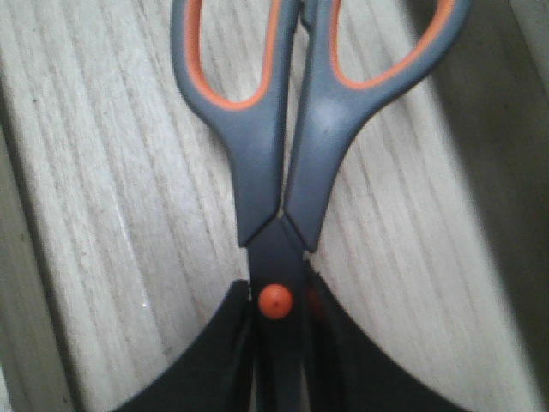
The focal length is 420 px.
| lens-to-pixel x=39, y=346 distance | 122mm |
| depth of pixel x=165, y=299 | 143mm |
| depth separation pixel x=371, y=388 to pixel x=461, y=361 | 93mm |
